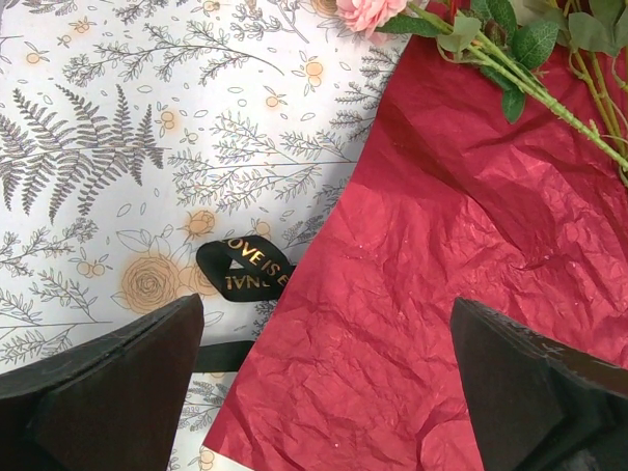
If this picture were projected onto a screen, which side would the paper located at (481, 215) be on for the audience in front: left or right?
right

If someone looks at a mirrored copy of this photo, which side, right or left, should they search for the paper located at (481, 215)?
left

